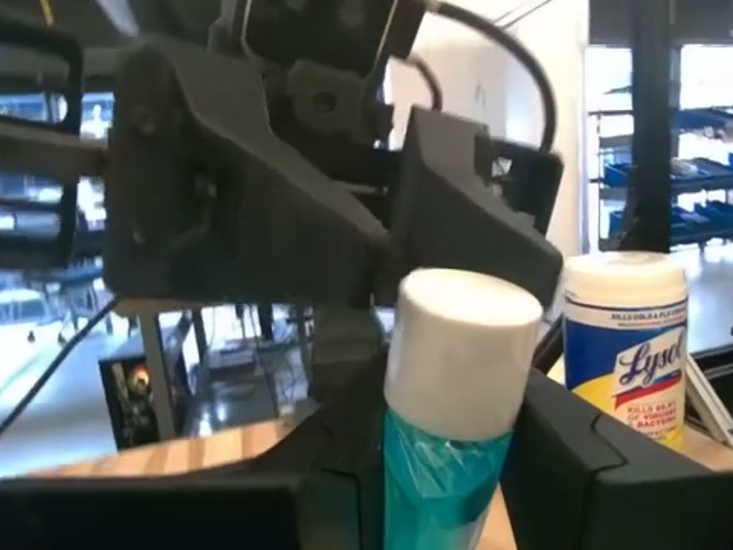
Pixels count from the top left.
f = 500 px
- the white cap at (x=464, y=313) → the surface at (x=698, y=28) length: 6.1 meters
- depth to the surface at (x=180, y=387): 2.1 meters
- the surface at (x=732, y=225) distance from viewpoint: 4.3 meters
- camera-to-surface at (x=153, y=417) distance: 2.1 meters
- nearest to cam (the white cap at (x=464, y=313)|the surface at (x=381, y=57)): the white cap at (x=464, y=313)
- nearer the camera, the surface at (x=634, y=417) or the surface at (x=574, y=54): the surface at (x=634, y=417)
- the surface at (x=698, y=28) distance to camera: 4.7 meters
